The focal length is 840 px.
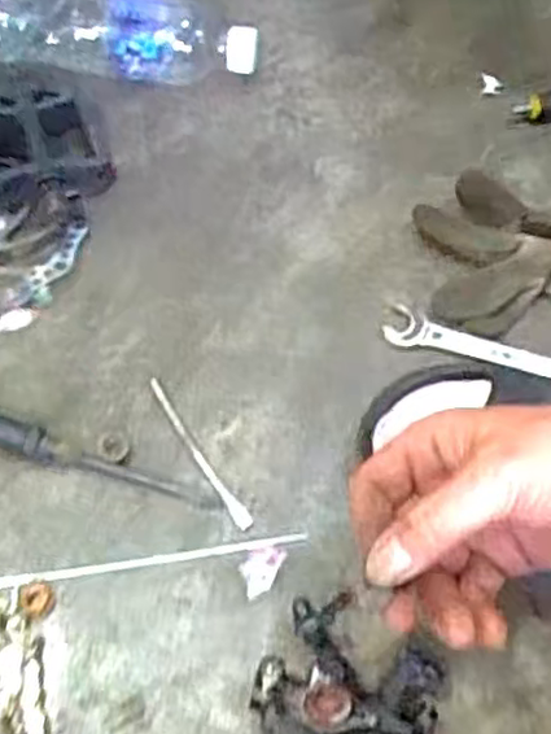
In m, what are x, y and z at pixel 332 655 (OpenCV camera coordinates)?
(0.027, 0.135, 0.406)

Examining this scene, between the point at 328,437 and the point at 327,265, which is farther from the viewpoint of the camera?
the point at 327,265

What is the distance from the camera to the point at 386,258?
1.856 ft

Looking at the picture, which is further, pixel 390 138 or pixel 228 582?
pixel 390 138

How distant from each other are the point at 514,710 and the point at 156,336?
0.288 metres

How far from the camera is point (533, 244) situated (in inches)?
21.05

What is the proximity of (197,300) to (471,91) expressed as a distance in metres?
0.276

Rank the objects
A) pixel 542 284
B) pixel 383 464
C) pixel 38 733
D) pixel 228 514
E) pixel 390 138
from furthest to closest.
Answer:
pixel 390 138, pixel 542 284, pixel 228 514, pixel 38 733, pixel 383 464

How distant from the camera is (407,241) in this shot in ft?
1.862

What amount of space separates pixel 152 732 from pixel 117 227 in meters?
0.305

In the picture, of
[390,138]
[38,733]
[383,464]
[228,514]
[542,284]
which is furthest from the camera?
[390,138]

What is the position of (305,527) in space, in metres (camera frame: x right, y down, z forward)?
(0.017, 0.089, 0.475)

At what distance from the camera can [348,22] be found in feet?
2.184

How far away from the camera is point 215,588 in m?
0.458

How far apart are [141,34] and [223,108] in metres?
0.078

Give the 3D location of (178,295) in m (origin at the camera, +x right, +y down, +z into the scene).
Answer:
(-0.063, -0.047, 0.539)

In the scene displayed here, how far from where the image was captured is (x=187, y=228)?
0.563 m

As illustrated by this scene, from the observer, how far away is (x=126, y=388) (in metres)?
0.511

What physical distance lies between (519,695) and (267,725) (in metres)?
0.130

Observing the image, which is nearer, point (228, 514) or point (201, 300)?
point (228, 514)

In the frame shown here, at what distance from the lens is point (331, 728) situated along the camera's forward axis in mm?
410

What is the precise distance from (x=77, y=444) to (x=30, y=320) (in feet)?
0.313

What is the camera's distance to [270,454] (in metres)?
0.495
